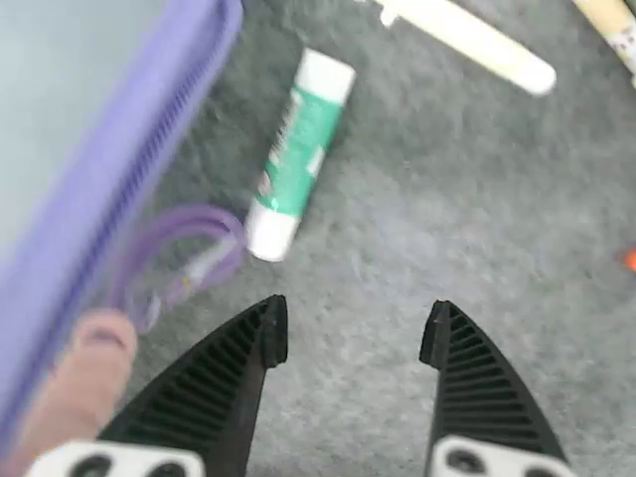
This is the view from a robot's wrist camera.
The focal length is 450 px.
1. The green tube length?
0.084 metres
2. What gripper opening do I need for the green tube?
0.020 metres
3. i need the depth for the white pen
0.163 metres
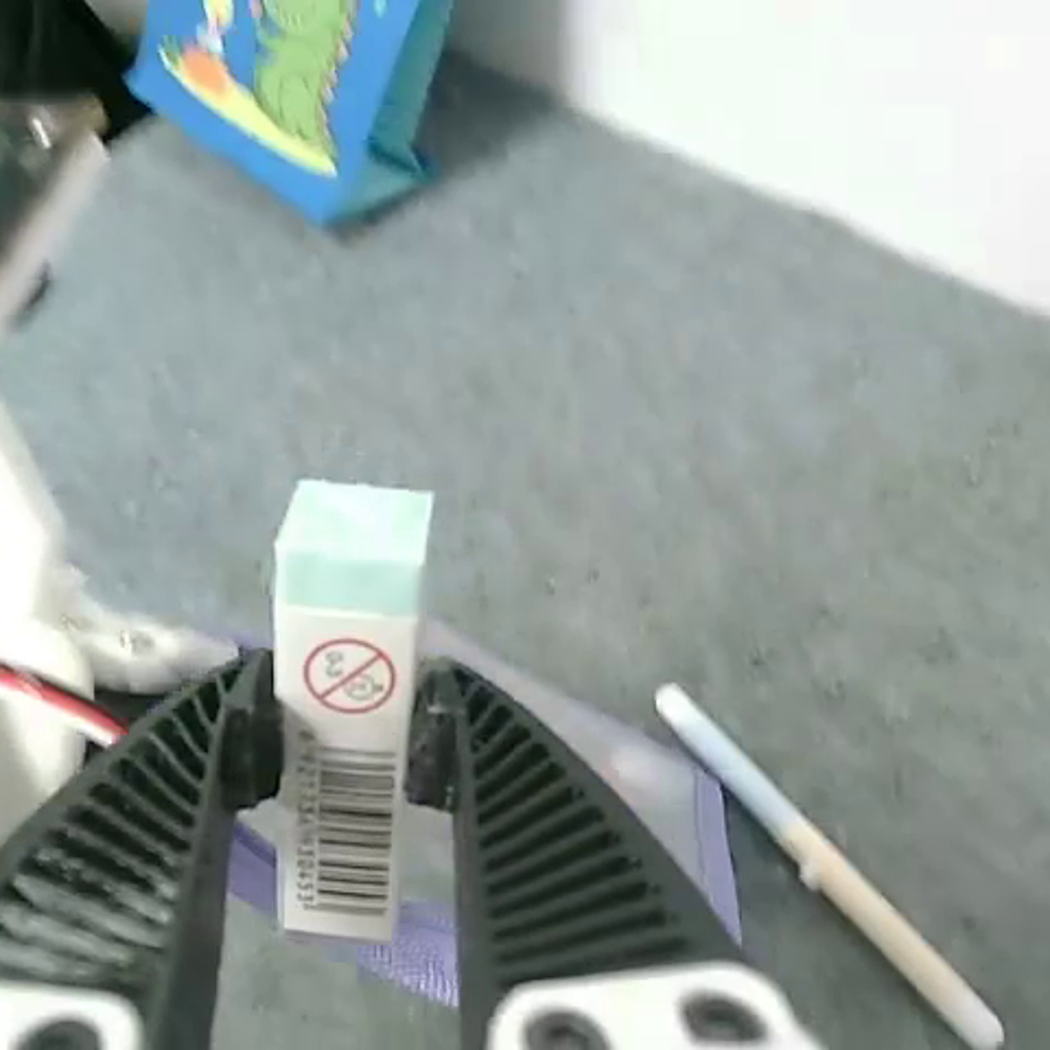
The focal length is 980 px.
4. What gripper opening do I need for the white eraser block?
0.016 metres
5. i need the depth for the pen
0.328 metres
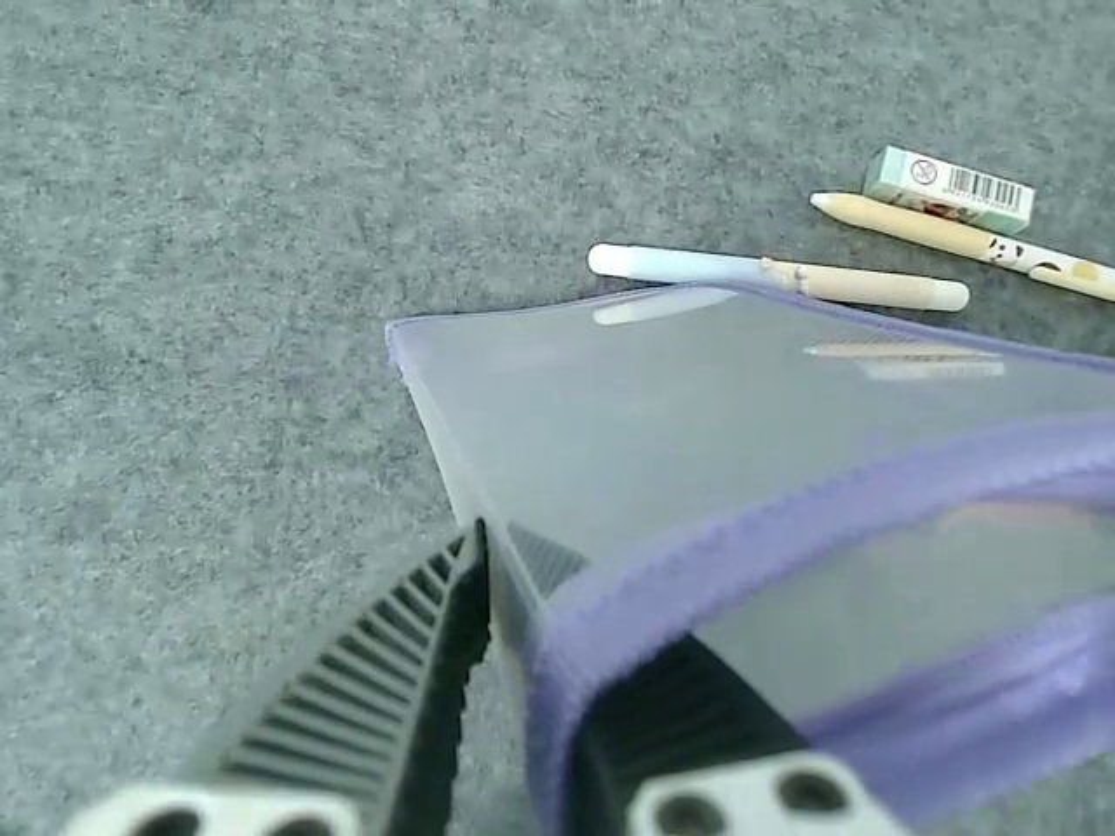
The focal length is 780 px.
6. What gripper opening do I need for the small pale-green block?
0.020 metres
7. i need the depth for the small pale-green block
0.291 metres
